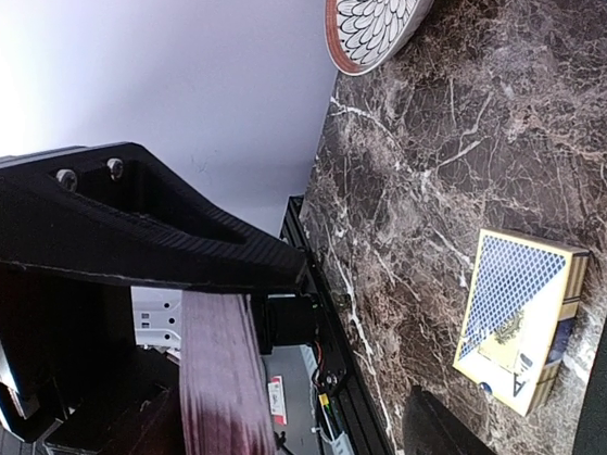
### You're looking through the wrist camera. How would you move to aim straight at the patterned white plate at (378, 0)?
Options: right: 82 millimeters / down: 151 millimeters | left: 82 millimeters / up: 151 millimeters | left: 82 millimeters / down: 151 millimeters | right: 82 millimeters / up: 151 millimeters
right: 82 millimeters / up: 151 millimeters

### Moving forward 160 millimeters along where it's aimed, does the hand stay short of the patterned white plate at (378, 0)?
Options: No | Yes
Yes

